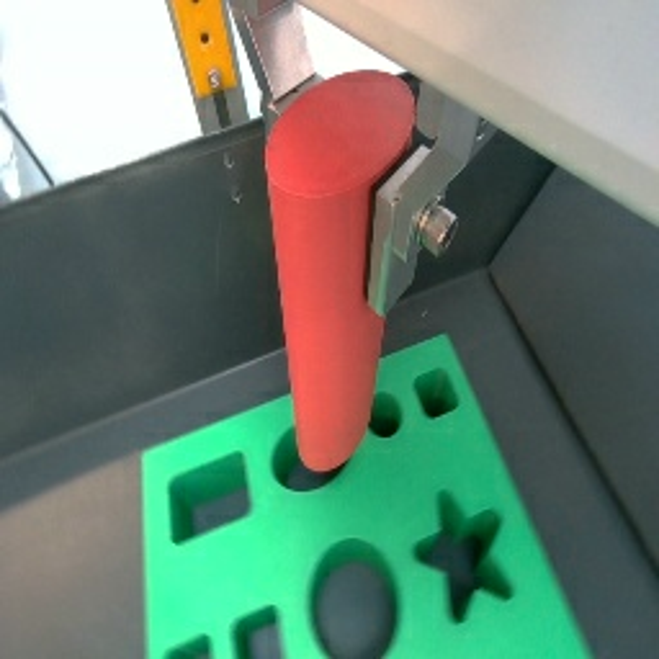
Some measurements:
If I'm looking through this camera, how far away is the surface at [369, 320]? A rough figure will do. -> Around 15 cm
How big is the depth gap between the surface at [96, 338] and the surface at [467, 456]? A rough figure will do. -> Around 5 cm
Distance of the surface at [361, 585] from the lens? A rough figure will do. -> Around 28 cm
Next: the surface at [302, 565] or the surface at [480, 181], which is closer to the camera? -> The surface at [302, 565]
Using depth, how far is the surface at [96, 338] from the surface at [369, 320]? A rough figure will do. -> Around 26 cm
From this vantage point, how far off is the surface at [608, 150]? A rough figure will do. -> Around 6 cm
Let me check the distance from the surface at [480, 181] to the surface at [608, 150]. A rough figure will do. -> Around 30 cm
What's the spatial distance between the surface at [467, 456] and the surface at [361, 585]? A rough figure will do. -> Around 10 cm
